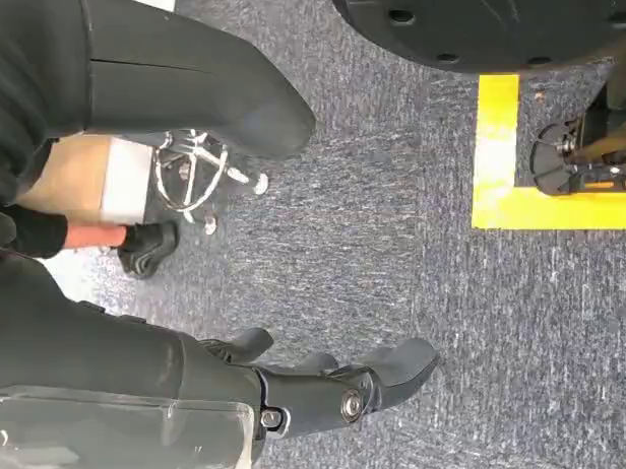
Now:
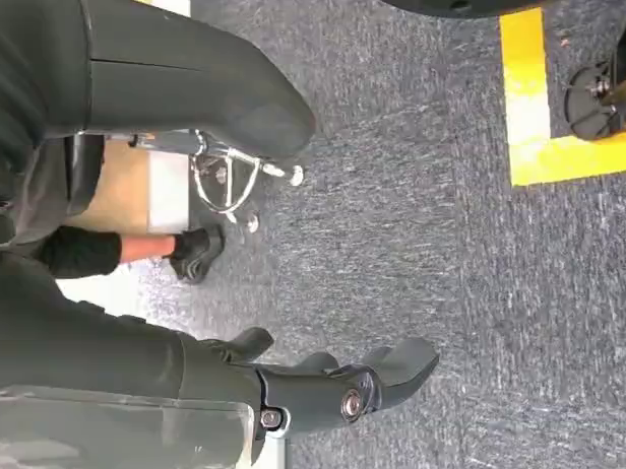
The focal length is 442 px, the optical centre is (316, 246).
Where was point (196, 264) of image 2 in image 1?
[146, 259]
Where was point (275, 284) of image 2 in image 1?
[225, 291]
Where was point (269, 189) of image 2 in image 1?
[231, 193]
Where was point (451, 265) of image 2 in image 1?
[403, 297]
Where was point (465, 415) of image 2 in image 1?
[398, 450]
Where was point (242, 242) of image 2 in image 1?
[196, 243]
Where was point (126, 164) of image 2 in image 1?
[83, 146]
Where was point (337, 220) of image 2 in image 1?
[296, 236]
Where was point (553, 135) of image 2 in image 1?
[516, 184]
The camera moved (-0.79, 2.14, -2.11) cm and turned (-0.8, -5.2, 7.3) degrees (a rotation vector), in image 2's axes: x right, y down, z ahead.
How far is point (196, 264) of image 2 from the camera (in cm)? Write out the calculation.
Match in image 1: (146, 259)
Lens distortion: small
Corrected for the turn = (146, 259) rotated by (0.8, 5.2, -7.3) degrees = (193, 271)
Shift in y = 271 - 264 = 7 px, too small to triangulate
Estimated depth ≈ 145.6 cm
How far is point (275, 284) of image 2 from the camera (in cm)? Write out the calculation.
Match in image 1: (225, 291)
Lens distortion: small
Corrected for the turn = (225, 291) rotated by (0.8, 5.2, -7.3) degrees = (272, 293)
Shift in y = 293 - 284 = 9 px, too small to triangulate
Estimated depth ≈ 117.5 cm
